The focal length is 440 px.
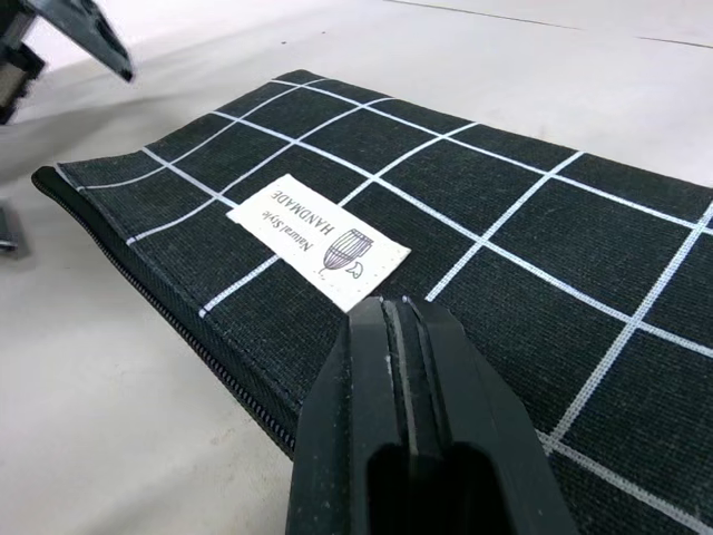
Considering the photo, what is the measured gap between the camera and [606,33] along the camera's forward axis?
23.7cm

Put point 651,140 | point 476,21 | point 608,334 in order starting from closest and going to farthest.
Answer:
1. point 608,334
2. point 651,140
3. point 476,21

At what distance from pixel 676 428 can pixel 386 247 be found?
7.5 centimetres

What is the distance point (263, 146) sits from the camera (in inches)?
6.71

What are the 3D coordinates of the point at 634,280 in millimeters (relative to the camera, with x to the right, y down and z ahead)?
(67, 3, 104)

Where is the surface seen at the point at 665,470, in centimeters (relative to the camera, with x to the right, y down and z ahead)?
(5.5, 3.6, 7.7)

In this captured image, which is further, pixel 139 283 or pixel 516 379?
pixel 139 283

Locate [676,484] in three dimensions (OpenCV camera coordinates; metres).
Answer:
(0.056, 0.038, 0.075)

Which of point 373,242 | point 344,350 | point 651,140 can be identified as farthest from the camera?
point 651,140

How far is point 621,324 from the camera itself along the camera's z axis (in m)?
0.097

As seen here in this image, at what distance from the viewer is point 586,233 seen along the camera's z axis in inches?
4.56

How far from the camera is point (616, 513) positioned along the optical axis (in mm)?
75

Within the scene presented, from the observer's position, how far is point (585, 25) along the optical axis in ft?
0.822

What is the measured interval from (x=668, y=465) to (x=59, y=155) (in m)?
0.263

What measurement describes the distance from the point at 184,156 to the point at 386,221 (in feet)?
0.314

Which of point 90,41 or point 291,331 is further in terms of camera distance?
point 90,41

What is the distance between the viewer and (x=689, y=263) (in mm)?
105

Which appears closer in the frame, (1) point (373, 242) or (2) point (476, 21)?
(1) point (373, 242)

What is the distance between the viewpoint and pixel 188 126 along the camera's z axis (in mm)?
197

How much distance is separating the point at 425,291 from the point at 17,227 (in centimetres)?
17.3

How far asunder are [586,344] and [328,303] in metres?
0.060

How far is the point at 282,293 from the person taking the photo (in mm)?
116

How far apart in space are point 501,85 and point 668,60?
7.7 centimetres
